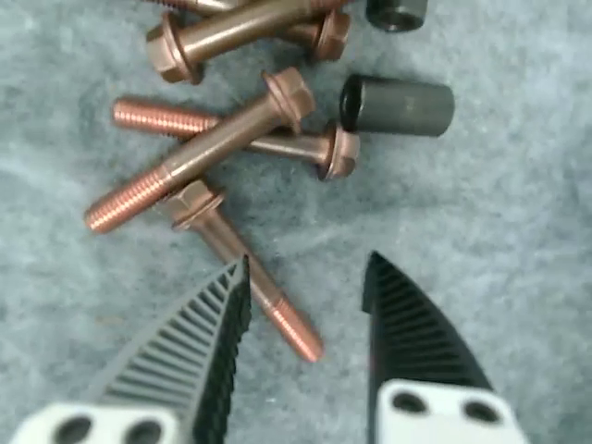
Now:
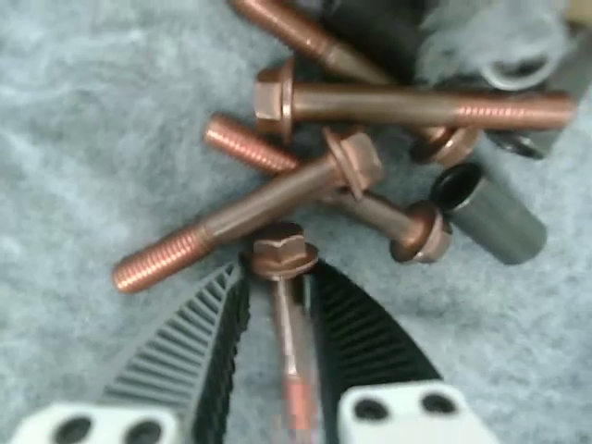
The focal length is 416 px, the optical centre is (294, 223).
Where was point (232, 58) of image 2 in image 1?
[121, 25]
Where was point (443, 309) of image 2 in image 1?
[395, 196]
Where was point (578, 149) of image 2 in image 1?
[468, 11]
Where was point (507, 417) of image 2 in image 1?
[504, 286]
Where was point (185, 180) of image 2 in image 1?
[116, 139]
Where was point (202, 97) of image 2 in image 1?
[106, 67]
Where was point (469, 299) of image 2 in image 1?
[418, 180]
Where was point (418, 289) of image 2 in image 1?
[365, 184]
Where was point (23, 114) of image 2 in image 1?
out of view
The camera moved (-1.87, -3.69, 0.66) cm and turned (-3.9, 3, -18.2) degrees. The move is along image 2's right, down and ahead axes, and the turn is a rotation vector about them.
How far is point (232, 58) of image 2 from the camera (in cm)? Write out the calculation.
In image 1: (121, 25)
Lens distortion: small
Corrected for the turn = (121, 25) rotated by (3.9, -3, 18.2) degrees = (168, -66)
Disparity in y = -66 − 58 = -124 px
Pixels from centre = -66 − 223 = -289 px
Depth = (focal length × move down − pixels from centre × move ahead) / disparity = (416 × (-3.69) − (-289) × 0.66) / (-124) = (-1535.04 − (-190.74)) / (-124) = -1344.3 / (-124) = 10.8 cm
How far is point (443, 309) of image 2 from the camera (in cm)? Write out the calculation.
In image 1: (395, 196)
Lens distortion: small
Corrected for the turn = (395, 196) rotated by (3.9, -3, 18.2) degrees = (381, 198)
Disparity in y = 198 − 309 = -111 px
Pixels from centre = 198 − 223 = -25 px
Depth = (focal length × move down − pixels from centre × move ahead) / disparity = (416 × (-3.69) − (-25) × 0.66) / (-111) = (-1535.04 − (-16.5)) / (-111) = -1518.54 / (-111) = 13.7 cm
